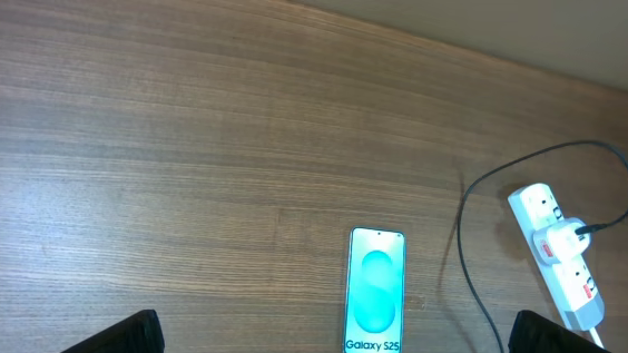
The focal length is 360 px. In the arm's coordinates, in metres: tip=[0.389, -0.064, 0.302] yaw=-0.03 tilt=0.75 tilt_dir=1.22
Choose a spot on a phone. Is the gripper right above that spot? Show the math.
Phone: at (378, 245)
Going straight down, the gripper lands at: (257, 300)
Error right in the image: about 0.137 m
Error up in the image: about 0.064 m
Image right, in the arm's axes = (cos(yaw), sin(yaw)) = (cos(-0.03), sin(-0.03)) = (1.000, -0.030)
Image up, in the arm's axes = (-sin(yaw), cos(yaw)) = (0.030, 1.000)
Move = error right * image right + error up * image up = 0.137 * (1.000, -0.030) + 0.064 * (0.030, 1.000) = (0.139, 0.060) m
Goal = tip + move = (0.389, -0.064) + (0.139, 0.060) = (0.528, -0.004) m
Distance to move = sqrt(0.139^2 + 0.060^2) = 0.151 m
Lined up (within 0.02 m)? 0.151 >= 0.02, so no
